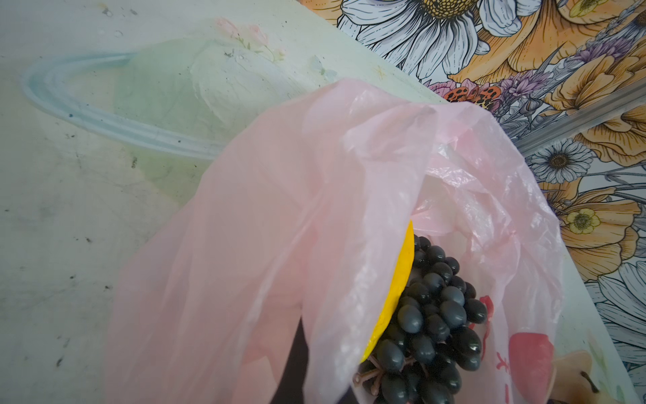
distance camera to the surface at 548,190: 66.8 centimetres.
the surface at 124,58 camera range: 18.3 centimetres.
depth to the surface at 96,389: 11.1 centimetres.
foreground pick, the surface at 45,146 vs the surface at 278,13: The surface at 45,146.
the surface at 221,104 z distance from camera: 21.3 centimetres.
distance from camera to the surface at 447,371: 16.0 centimetres.
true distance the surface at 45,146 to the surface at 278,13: 30.2 centimetres.
